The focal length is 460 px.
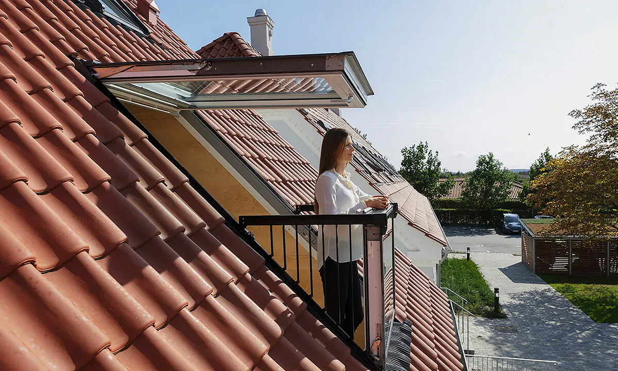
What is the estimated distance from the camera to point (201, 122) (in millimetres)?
3865

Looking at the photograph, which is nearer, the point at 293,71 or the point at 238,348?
the point at 238,348

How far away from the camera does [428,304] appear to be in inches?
259

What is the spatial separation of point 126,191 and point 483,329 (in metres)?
18.0

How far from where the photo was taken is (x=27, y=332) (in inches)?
50.4

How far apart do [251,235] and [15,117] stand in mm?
1468

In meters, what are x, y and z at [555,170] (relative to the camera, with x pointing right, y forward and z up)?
(11.18, 21.09, 0.67)

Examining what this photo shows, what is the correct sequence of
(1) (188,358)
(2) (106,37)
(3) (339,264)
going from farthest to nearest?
(2) (106,37), (3) (339,264), (1) (188,358)

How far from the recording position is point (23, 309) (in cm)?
134

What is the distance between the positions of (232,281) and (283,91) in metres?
1.54

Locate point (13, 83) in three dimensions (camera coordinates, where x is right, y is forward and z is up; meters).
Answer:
(-1.46, 2.30, 0.51)

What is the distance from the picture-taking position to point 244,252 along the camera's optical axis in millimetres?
2762

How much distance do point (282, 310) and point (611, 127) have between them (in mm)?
21612

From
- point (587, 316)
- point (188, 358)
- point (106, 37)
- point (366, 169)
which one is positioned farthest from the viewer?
point (587, 316)

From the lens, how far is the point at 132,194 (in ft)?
7.61

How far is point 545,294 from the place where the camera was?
2244 centimetres

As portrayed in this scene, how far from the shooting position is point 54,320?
1.36 meters

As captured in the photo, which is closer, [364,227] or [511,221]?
[364,227]

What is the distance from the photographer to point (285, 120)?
8438 mm

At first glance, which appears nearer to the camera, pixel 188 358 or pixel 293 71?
pixel 188 358

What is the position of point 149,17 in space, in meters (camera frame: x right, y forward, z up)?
(-1.94, 5.65, 2.04)

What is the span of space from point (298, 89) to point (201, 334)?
1945 mm

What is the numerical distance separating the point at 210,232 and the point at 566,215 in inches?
856
